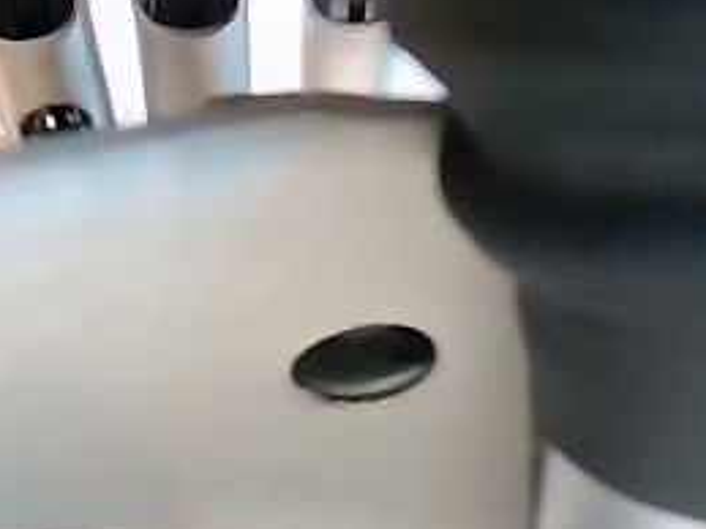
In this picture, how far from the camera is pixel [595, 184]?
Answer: 1.7 in from the camera.
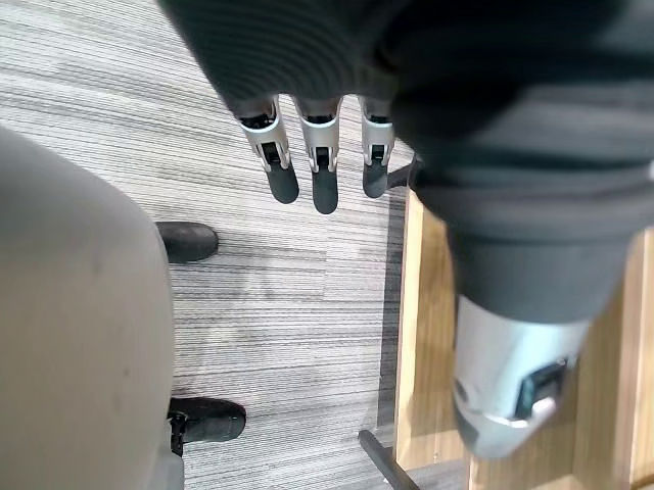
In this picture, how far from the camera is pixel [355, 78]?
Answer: 2.7 in from the camera.
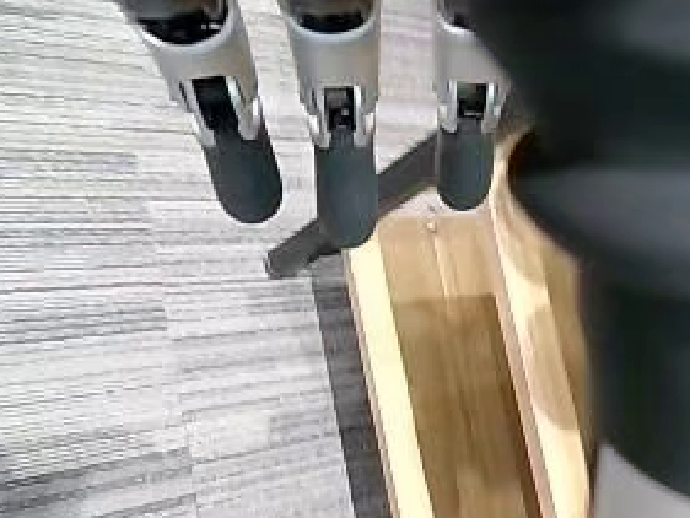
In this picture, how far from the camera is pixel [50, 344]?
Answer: 22.3 in from the camera.
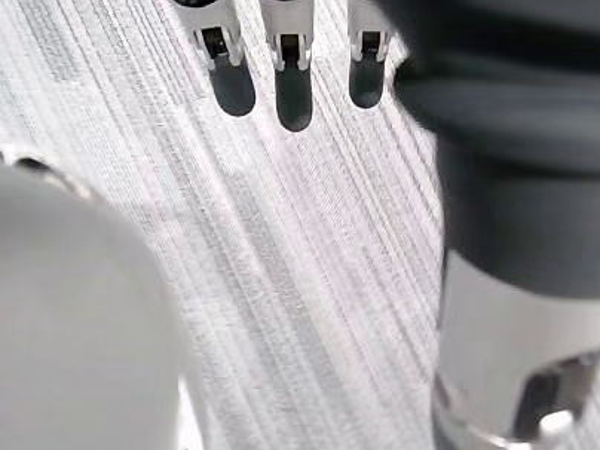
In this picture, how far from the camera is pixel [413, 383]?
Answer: 26.0 in from the camera.
